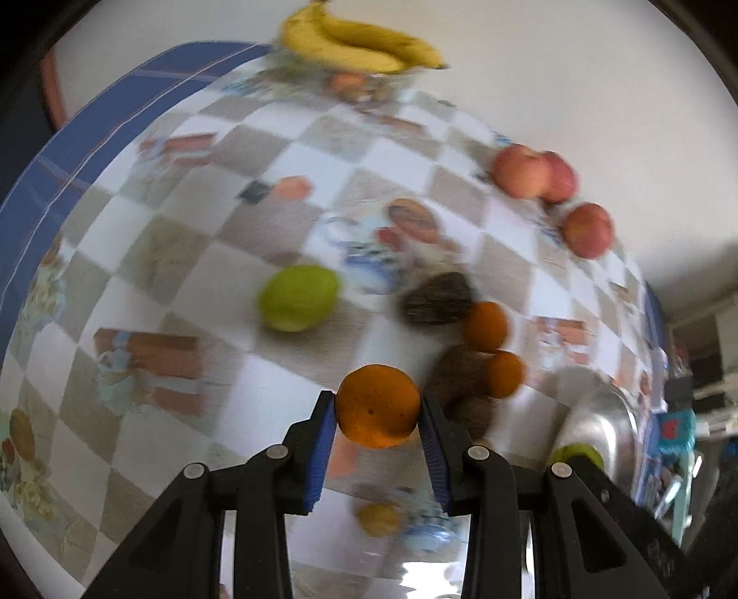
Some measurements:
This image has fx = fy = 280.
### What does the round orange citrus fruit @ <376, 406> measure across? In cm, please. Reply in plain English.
It measures about 3.4 cm.

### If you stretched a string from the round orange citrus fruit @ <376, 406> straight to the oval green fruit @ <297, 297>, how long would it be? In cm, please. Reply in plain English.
Around 7.6 cm, point to point.

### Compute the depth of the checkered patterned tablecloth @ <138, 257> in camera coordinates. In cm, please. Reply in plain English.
Somewhere near 15.3 cm.

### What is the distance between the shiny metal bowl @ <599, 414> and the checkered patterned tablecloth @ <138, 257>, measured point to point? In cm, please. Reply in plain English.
Roughly 47.1 cm.

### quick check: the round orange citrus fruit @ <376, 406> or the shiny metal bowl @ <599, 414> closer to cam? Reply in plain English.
The round orange citrus fruit is nearer the lens.

